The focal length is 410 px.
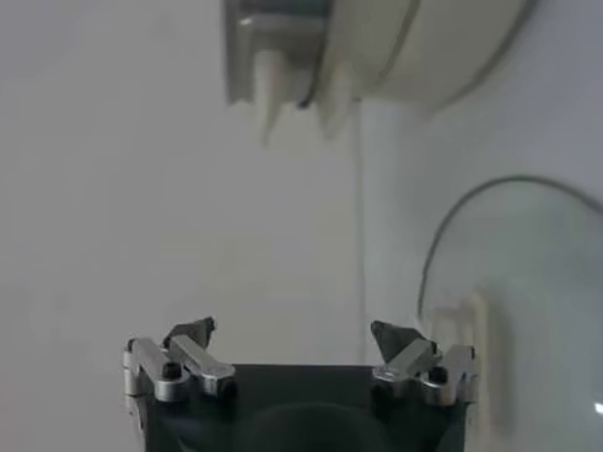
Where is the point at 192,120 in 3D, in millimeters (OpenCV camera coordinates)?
(-181, -173, 660)

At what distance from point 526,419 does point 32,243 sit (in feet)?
2.18

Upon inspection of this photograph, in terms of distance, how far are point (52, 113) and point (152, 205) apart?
0.21 m

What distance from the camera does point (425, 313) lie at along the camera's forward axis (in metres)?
0.47

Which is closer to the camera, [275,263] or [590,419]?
[590,419]

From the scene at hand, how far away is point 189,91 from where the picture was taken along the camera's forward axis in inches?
26.06

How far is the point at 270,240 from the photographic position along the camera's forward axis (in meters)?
0.67

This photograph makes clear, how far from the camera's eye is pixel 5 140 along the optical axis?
603 mm

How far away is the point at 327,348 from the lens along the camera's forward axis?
26.70 inches

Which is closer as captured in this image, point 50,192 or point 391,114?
point 391,114

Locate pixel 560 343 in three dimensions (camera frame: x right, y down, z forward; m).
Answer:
(0.176, 0.080, 0.283)

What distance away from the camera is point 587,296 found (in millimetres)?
263

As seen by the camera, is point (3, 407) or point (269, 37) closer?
point (269, 37)

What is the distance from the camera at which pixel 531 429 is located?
310mm

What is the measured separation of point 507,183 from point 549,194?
0.04m

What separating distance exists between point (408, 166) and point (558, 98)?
8.72 inches

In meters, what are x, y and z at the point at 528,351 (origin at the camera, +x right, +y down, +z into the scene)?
(0.170, 0.094, 0.311)

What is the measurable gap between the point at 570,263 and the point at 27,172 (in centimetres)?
69.9

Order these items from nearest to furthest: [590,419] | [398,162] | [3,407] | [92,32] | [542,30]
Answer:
[590,419]
[542,30]
[398,162]
[3,407]
[92,32]

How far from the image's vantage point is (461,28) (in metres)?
0.30

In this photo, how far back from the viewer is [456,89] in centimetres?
36.6

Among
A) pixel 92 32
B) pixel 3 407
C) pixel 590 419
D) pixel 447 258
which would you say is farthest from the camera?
pixel 92 32

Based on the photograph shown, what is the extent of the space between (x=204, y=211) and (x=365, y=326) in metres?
0.33
